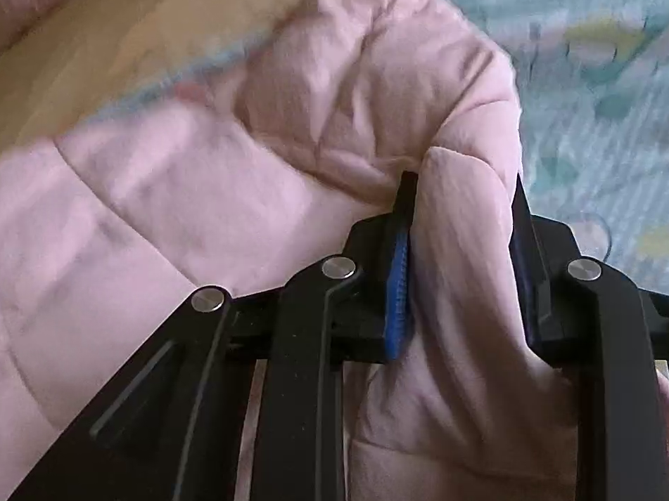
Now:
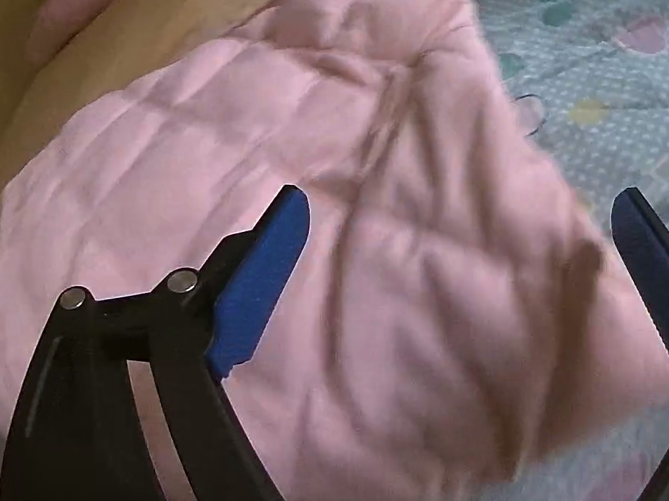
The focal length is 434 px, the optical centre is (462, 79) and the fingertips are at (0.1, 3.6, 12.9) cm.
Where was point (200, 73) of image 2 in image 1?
[149, 153]
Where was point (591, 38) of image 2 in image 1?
[655, 143]
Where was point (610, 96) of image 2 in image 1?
out of view
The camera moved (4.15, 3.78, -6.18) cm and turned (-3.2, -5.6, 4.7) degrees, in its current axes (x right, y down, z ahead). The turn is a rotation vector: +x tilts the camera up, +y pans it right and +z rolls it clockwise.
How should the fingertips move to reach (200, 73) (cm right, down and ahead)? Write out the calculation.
Same point in image 1: (149, 153)
Lens distortion: too large to triangulate
Depth ≈ 20.8 cm
Right of the camera ≈ -14.5 cm
Down from the camera ≈ -0.4 cm
Offset = (right, down, depth) − fingertips = (-14.5, -0.4, 20.8) − (0.1, 3.6, 12.9) = (-14.6, -4.0, 7.9) cm
Is that point where the fingertips would close? no
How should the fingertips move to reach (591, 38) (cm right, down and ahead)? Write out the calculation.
Same point in image 1: (655, 143)
Lens distortion: too large to triangulate
Depth ≈ 25.4 cm
Right of the camera ≈ 7.9 cm
Down from the camera ≈ -2.5 cm
Offset = (right, down, depth) − fingertips = (7.9, -2.5, 25.4) − (0.1, 3.6, 12.9) = (7.8, -6.1, 12.5) cm
Is that point where the fingertips would close? no
